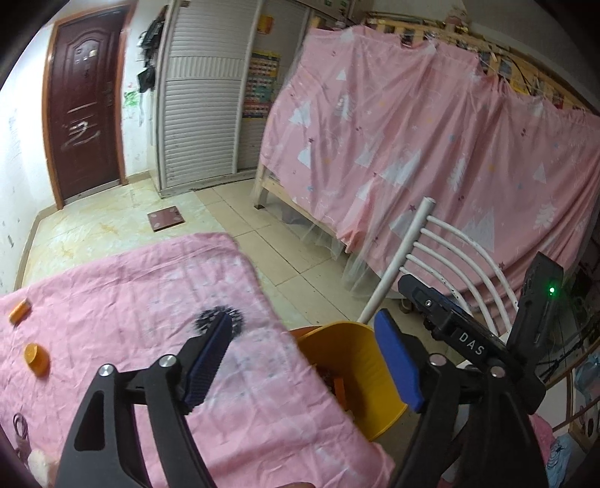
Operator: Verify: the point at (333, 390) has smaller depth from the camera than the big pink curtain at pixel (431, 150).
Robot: yes
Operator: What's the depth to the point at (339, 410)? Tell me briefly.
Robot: 194 mm from the camera.
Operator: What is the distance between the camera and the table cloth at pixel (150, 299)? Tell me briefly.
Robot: 234 mm or so.
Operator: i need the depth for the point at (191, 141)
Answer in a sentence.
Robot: The depth is 1627 mm.
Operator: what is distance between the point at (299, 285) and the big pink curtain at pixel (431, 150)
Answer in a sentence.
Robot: They're about 1027 mm apart.
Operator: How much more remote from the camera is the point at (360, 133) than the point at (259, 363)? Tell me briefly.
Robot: 924 mm.
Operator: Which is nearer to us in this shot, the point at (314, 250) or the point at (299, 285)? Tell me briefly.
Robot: The point at (299, 285).
